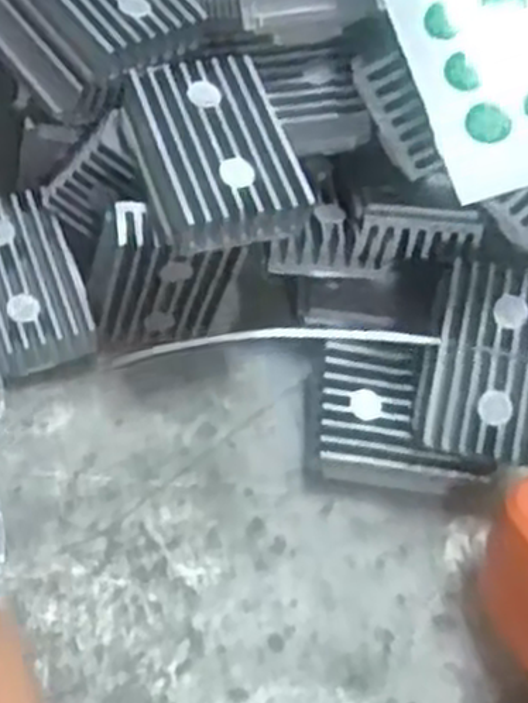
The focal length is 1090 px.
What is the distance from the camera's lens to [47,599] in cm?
24.1

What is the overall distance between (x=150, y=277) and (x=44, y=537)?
0.211ft

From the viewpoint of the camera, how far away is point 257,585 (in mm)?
255

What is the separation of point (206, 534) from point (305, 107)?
106 mm

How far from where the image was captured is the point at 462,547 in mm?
275

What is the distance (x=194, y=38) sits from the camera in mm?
260

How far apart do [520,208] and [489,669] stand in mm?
109

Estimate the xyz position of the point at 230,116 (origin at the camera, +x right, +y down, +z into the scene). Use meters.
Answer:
(-0.008, -0.054, 0.248)

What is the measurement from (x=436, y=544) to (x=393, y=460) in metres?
0.024

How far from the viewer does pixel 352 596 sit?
25.9 centimetres

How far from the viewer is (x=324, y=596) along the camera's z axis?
0.257 meters

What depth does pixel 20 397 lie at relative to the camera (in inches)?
10.38

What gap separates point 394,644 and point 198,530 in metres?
0.052

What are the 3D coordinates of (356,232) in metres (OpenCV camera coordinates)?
(0.022, -0.029, 0.269)

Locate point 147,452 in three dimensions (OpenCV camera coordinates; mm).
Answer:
(-29, 25, 266)

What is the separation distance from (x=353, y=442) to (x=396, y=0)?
0.338 ft

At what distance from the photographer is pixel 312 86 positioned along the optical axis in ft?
0.881

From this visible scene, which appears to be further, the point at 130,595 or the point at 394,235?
the point at 394,235

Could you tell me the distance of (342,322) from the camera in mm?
285
